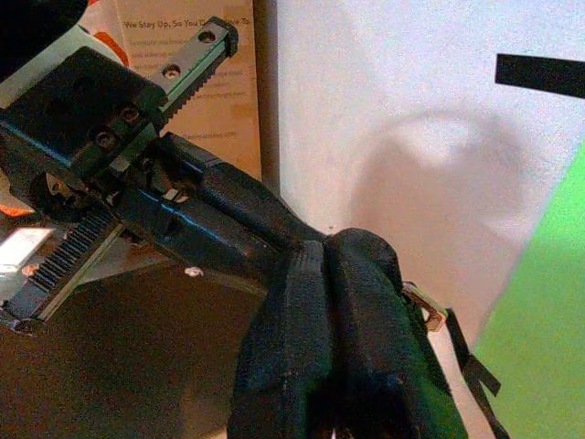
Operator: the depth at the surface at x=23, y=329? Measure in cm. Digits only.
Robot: 11.4
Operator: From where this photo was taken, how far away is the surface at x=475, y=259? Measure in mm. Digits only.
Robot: 276
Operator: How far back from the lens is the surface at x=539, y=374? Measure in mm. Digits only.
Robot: 240
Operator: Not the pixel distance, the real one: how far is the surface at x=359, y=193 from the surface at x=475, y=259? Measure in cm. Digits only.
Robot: 16.7
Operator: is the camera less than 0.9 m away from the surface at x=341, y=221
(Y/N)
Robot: Y
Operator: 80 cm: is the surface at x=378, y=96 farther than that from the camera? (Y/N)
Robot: N
